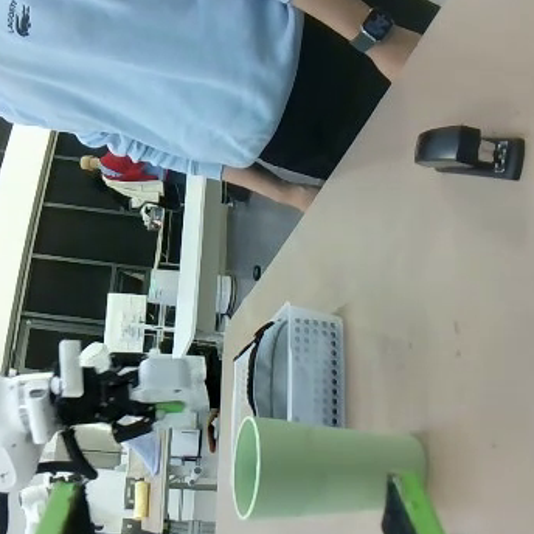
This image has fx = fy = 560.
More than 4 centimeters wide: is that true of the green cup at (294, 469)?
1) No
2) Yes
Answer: 2)
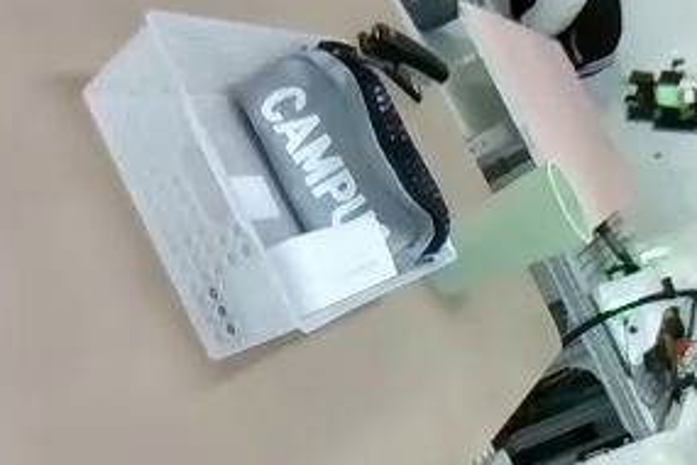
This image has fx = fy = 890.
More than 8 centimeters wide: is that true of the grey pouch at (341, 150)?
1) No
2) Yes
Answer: 2)
